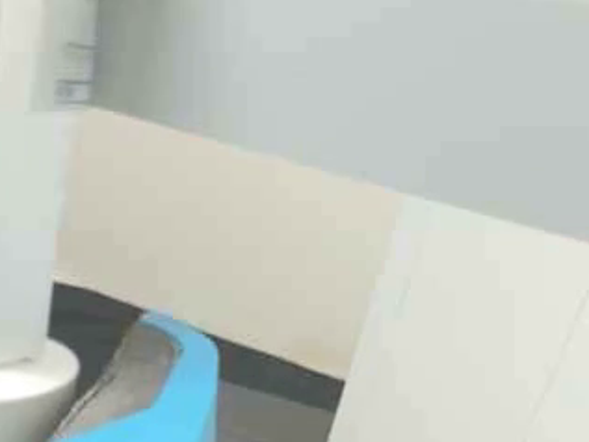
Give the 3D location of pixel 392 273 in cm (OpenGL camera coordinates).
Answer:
(5.2, -2.8, -43.1)

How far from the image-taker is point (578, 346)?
284 millimetres

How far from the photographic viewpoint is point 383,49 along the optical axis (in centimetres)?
14.3

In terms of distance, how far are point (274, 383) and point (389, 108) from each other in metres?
0.92

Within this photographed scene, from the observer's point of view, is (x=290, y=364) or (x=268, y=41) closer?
(x=268, y=41)

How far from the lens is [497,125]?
0.461 ft

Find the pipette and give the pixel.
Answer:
(28,179)

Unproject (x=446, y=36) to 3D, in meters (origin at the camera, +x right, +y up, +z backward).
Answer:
(0.026, 0.031, -0.141)

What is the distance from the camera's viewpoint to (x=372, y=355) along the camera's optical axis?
17.34 inches

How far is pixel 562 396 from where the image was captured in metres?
0.29

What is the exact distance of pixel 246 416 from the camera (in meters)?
0.66

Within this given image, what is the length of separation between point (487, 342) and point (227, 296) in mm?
750

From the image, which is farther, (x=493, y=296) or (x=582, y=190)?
(x=493, y=296)

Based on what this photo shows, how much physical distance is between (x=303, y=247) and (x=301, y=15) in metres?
0.87

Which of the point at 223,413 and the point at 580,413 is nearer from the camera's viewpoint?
the point at 580,413

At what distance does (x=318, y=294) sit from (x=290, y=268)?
49 millimetres

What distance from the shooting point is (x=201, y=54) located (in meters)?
0.15

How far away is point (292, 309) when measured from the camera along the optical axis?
3.432 ft
